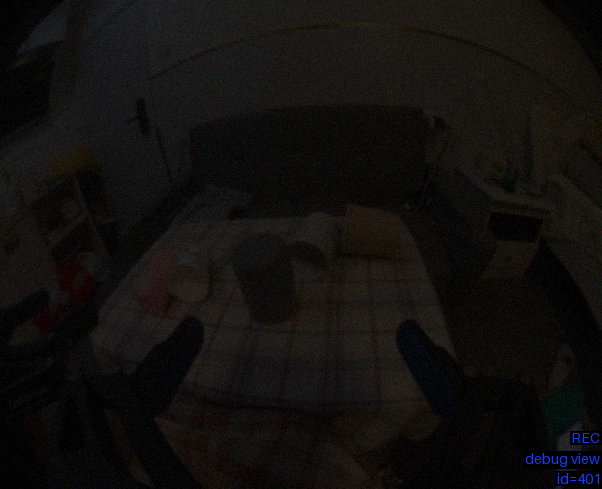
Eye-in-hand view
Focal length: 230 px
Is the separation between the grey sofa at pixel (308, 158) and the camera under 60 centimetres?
No
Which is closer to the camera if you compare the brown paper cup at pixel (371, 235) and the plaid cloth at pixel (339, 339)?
The plaid cloth
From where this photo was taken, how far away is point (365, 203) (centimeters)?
100.0 centimetres
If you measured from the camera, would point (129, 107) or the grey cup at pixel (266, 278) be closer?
The grey cup at pixel (266, 278)
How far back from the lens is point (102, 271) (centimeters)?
124.8 centimetres
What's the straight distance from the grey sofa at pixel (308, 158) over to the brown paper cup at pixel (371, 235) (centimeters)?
73.9 centimetres
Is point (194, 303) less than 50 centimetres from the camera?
Yes
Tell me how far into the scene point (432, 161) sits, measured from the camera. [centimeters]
94.4 centimetres
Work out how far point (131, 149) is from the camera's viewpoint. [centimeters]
120.8 centimetres
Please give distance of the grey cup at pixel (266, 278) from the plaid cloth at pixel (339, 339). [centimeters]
11.5 centimetres
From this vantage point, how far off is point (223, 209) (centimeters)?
93.4 centimetres
